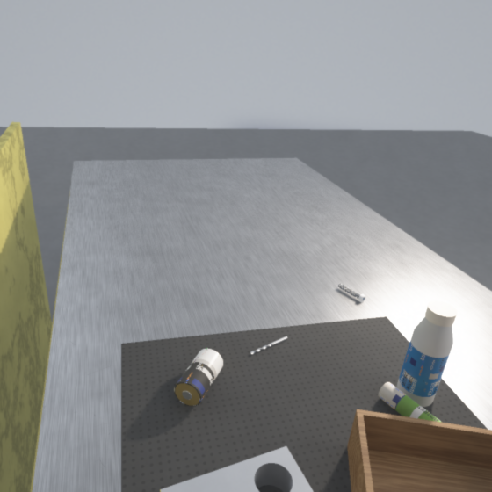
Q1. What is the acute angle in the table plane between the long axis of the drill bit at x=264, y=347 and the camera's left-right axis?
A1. 36°

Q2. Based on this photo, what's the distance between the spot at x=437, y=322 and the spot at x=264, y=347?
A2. 21.6 cm

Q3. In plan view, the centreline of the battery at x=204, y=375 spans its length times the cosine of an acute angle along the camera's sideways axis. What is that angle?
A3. 70°

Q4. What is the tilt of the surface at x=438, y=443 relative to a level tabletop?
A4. 90°

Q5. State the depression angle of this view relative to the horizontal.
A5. 26°

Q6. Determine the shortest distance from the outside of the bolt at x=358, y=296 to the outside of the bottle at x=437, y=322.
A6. 16.8 cm

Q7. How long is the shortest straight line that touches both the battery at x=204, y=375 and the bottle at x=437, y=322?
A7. 20.9 cm

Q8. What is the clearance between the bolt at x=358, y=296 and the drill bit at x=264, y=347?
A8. 16.0 cm

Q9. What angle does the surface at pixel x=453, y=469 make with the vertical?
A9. 90°

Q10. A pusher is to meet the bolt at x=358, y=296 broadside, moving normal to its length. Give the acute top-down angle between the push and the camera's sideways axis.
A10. 41°

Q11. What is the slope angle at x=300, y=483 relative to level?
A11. 0°

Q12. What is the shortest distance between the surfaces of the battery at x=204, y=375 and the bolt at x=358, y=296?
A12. 27.3 cm

